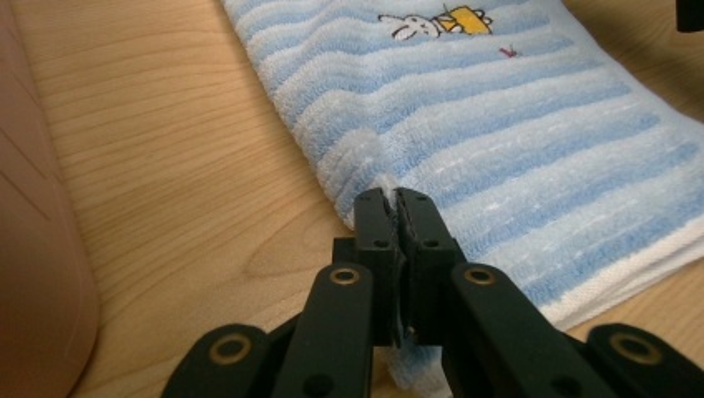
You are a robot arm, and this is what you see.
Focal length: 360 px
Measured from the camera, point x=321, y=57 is 5.4 in away.
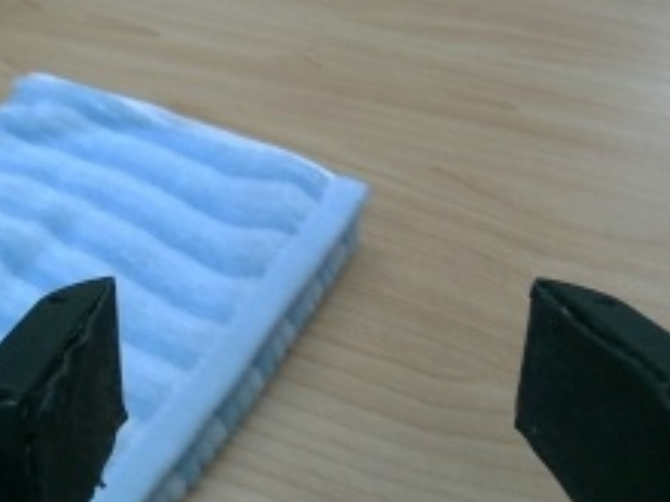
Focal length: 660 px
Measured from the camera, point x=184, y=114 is 11.2 in away.
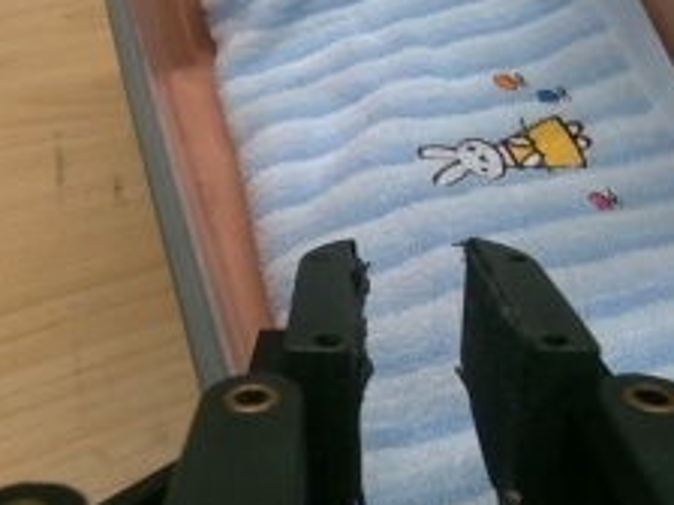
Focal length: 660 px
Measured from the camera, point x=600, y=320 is 7.3 in away.
